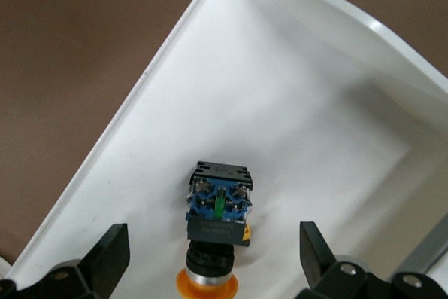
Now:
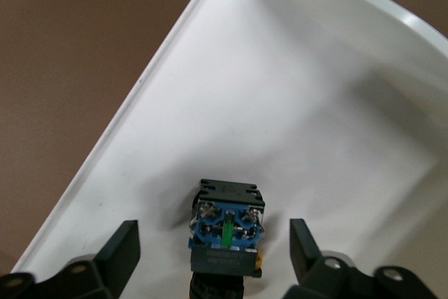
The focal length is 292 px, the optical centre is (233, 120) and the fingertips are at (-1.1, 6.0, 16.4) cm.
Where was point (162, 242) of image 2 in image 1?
[163, 214]
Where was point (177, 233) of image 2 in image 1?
[176, 206]
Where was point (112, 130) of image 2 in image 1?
[120, 117]
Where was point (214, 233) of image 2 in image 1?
[207, 206]
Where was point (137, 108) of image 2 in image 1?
[142, 97]
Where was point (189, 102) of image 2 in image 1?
[189, 94]
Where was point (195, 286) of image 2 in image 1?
[190, 253]
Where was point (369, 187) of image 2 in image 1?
[351, 172]
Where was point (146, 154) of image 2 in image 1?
[150, 138]
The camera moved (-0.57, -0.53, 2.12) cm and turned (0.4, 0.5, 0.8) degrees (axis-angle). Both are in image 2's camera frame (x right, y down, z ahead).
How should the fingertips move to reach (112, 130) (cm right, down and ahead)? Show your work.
Match in image 1: (120, 117)
Lens distortion: small
With the camera's turn undone = (120, 117) rotated by (-0.4, -0.5, -0.8) degrees = (117, 121)
Disparity in y = 121 - 130 = -9 px, too small to triangulate
Depth ~ 14.9 cm
Right of the camera = (x - centre x) * depth / focal length = (112 - 233) * 14.9 / 292 = -6.2 cm
Down from the camera = (y - centre y) * depth / focal length = (130 - 120) * 14.9 / 292 = 0.5 cm
From the fingertips = (right, down, depth) - fingertips = (-6.2, 0.5, 14.9) - (-1.1, 6.0, 16.4) = (-5.1, -5.5, -1.5) cm
If I closed now, would that point be between the fingertips? no
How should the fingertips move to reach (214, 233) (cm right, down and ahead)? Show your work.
Match in image 1: (207, 206)
Lens distortion: small
With the camera's turn undone = (207, 206) rotated by (-0.4, -0.5, -0.8) degrees = (206, 209)
Disparity in y = 209 - 233 = -24 px
Pixels from centre = 209 - 120 = 89 px
Depth = (focal length * move down - pixels from centre * move ahead) / disparity = (292 * (-0.53) - 89 * 2.12) / (-24) = (-154.76 - 188.68) / (-24) = -343.44 / (-24) = 14.3 cm
Right of the camera = (x - centre x) * depth / focal length = (214 - 233) * 14.3 / 292 = -0.9 cm
Down from the camera = (y - centre y) * depth / focal length = (233 - 120) * 14.3 / 292 = 5.5 cm
From the fingertips = (right, down, depth) - fingertips = (-0.9, 5.5, 14.3) - (-1.1, 6.0, 16.4) = (0.2, -0.5, -2.1) cm
If I closed now, would that point be between the fingertips? yes
